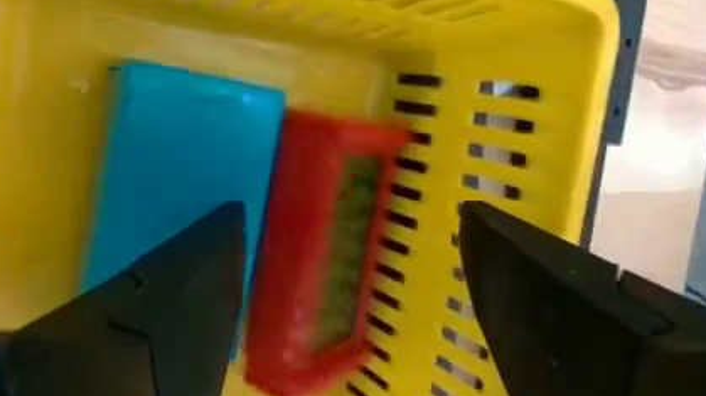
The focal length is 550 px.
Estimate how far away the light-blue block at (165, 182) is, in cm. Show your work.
Physical span ~ 3.4 cm
Edges: (101, 173), (266, 197)
Span in the image = sqrt((266 - 101)**2 + (197 - 173)**2) = 167 px
Depth = focal length * physical span / span in the image = 550 * 3.4 / 167 = 11.2 cm
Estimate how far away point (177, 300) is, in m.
0.067
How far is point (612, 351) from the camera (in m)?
0.061
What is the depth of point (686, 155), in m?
0.239
